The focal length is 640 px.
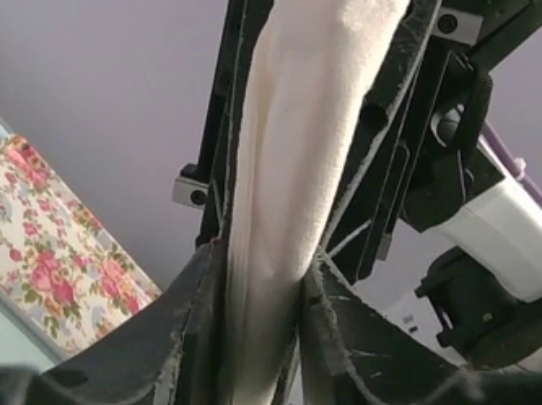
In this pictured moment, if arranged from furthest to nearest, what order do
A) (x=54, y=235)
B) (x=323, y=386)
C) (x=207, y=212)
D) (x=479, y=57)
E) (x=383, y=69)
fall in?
1. (x=54, y=235)
2. (x=479, y=57)
3. (x=207, y=212)
4. (x=383, y=69)
5. (x=323, y=386)

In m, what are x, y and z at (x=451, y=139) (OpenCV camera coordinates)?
(0.088, -0.031, 0.310)

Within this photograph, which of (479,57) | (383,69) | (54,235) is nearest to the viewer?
(383,69)

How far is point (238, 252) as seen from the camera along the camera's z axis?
4.91 inches

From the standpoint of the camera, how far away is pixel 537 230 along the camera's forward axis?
0.424m

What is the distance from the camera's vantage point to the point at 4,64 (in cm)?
79.7

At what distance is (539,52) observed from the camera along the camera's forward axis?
773 mm

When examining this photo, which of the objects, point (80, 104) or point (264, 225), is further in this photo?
point (80, 104)

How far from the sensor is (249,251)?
121 millimetres

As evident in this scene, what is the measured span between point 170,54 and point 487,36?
57.0 cm

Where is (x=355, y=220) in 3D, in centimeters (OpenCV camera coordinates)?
(2.7, 0.6, 20.6)

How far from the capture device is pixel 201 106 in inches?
32.14

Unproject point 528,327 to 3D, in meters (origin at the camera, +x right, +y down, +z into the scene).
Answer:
(0.199, 0.097, 0.496)

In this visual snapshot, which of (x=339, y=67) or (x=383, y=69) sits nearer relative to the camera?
(x=339, y=67)

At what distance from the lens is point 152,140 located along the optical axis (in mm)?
835

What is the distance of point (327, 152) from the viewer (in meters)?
0.111

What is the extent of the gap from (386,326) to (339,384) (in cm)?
2.7

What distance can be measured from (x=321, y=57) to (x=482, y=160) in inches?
10.14

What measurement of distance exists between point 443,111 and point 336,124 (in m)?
0.198

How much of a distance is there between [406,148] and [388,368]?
143mm

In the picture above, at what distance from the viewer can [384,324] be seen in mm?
96

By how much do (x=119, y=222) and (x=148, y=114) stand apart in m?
0.162

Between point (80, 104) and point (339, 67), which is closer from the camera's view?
point (339, 67)
